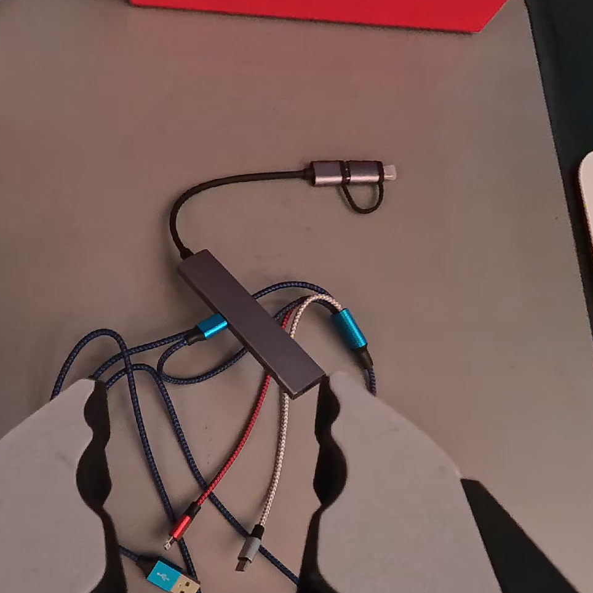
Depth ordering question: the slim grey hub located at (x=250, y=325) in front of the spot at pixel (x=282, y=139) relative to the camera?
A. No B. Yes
B
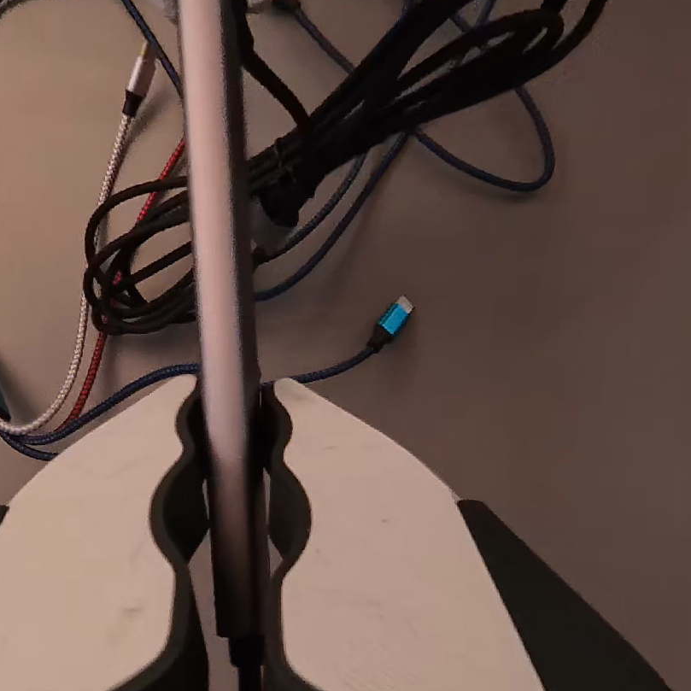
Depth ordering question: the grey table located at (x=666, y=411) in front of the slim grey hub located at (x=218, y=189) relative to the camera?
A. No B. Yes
A
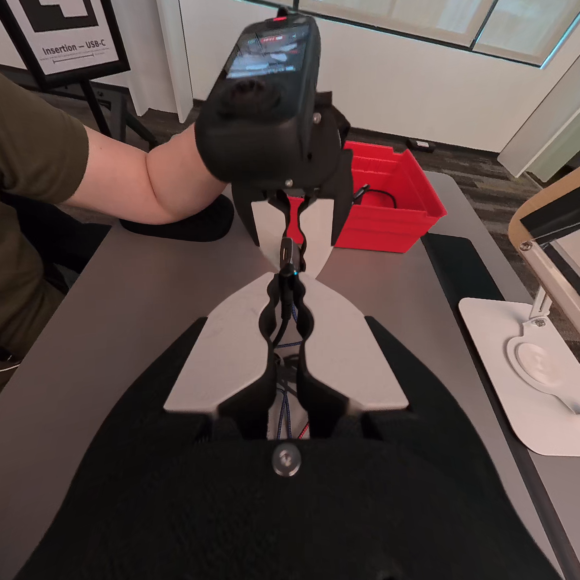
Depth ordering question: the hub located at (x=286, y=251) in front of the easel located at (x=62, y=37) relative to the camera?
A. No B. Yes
B
